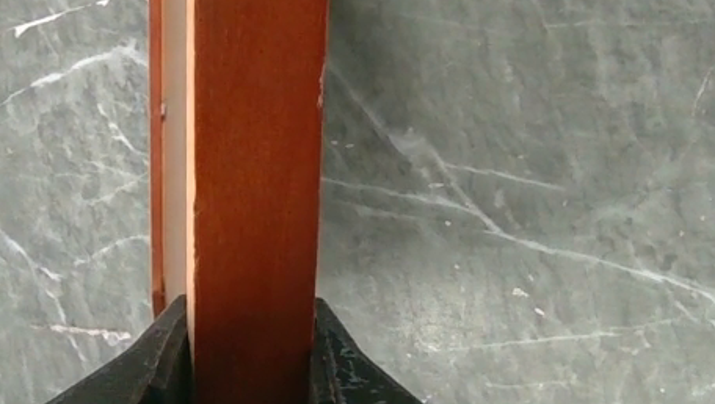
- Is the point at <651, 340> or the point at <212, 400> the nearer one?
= point at <212, 400>
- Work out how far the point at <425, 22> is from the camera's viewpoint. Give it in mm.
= 346
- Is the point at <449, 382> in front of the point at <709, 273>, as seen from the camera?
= nope
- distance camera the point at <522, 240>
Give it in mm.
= 343
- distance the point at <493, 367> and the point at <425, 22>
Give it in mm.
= 180
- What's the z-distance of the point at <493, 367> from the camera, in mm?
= 358
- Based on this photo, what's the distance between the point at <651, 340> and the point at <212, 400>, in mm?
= 266
